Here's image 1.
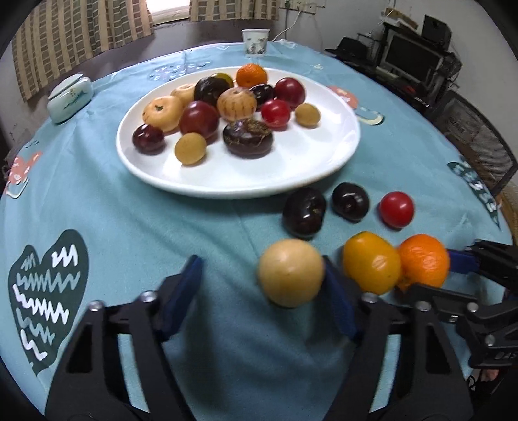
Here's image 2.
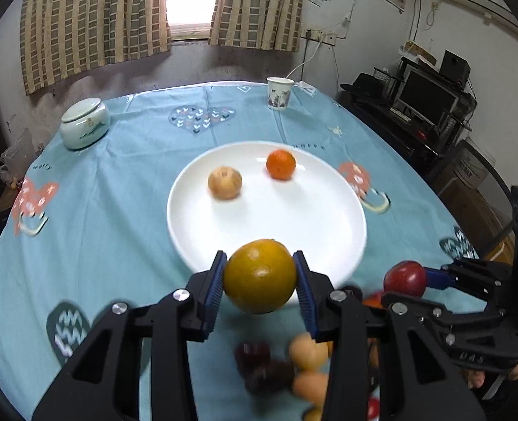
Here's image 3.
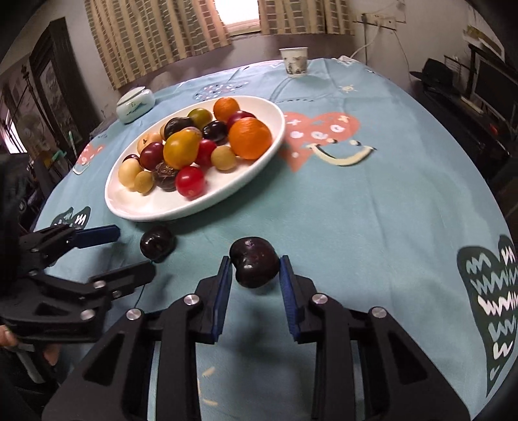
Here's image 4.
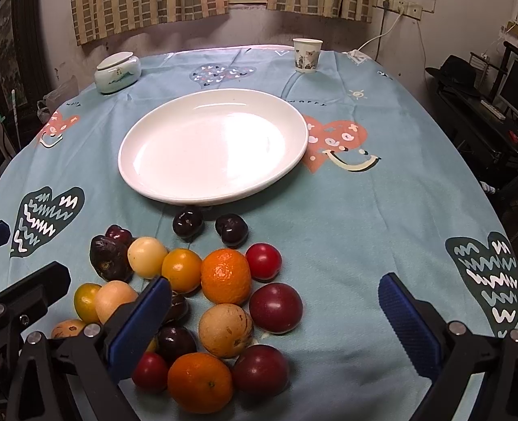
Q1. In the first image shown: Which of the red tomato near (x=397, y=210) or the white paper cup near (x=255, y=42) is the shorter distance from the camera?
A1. The red tomato.

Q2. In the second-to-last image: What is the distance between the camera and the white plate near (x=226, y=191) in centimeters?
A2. 16.0 cm.

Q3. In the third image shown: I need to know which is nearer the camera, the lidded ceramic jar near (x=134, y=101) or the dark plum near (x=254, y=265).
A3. The dark plum.

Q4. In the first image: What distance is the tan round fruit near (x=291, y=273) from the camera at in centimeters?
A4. 8.9 cm.

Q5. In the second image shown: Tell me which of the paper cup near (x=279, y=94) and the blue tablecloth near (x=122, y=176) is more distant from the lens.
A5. The paper cup.

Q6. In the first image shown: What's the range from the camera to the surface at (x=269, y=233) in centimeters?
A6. 13.5 cm.

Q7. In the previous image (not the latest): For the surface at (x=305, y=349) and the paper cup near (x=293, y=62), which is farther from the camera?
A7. The paper cup near (x=293, y=62).

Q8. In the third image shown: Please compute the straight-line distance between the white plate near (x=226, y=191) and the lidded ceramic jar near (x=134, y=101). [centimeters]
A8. 54.1 cm.

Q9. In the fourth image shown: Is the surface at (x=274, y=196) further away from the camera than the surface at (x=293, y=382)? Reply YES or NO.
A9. YES.

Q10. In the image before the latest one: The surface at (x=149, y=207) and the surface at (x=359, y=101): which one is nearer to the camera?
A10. The surface at (x=149, y=207).

